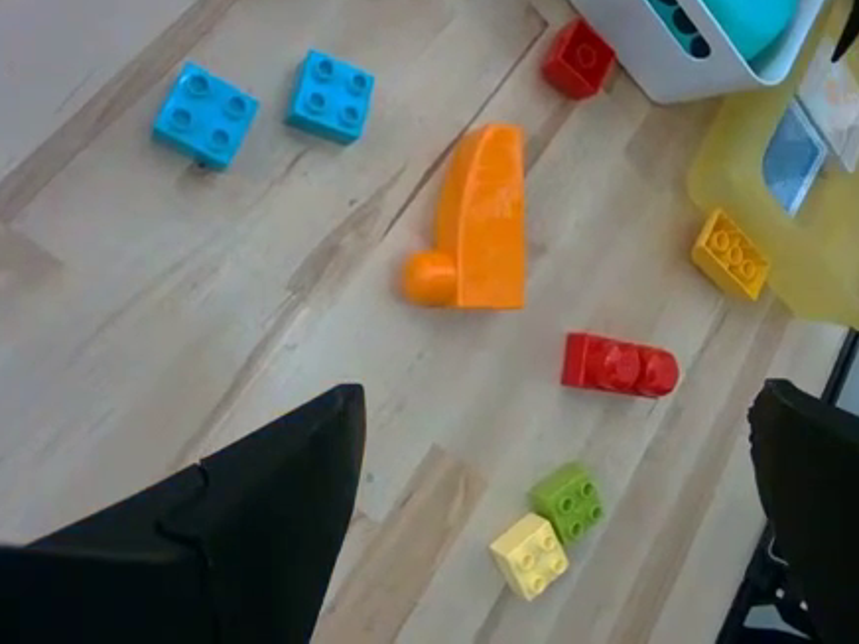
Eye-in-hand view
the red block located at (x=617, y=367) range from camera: 35.7 centimeters
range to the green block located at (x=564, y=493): 35.6 centimeters
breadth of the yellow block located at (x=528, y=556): 3.5 centimeters
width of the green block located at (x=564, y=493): 3.3 centimeters
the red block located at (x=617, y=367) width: 2.9 centimeters
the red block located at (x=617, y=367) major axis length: 6.9 centimeters
